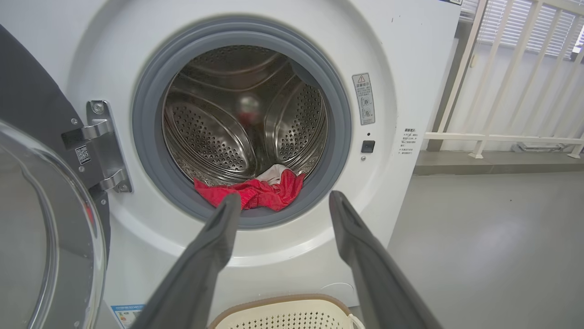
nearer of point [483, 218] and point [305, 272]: Point [305, 272]
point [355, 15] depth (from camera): 29.0 centimetres
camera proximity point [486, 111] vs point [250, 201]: Point [250, 201]
